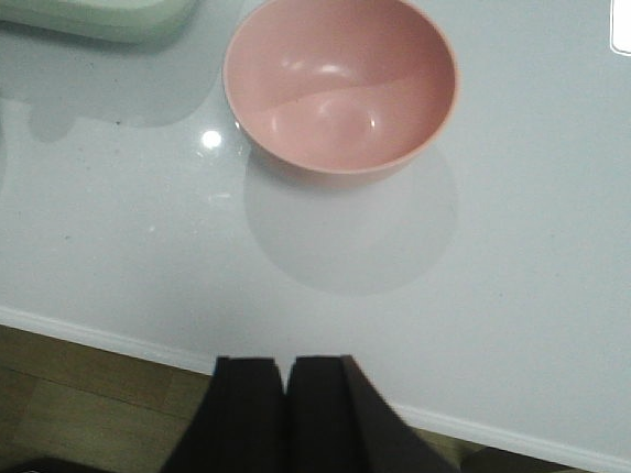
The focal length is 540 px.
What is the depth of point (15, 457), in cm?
103.5
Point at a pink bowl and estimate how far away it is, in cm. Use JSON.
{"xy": [340, 87], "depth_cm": 36.2}
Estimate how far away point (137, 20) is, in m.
0.337
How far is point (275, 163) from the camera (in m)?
0.304
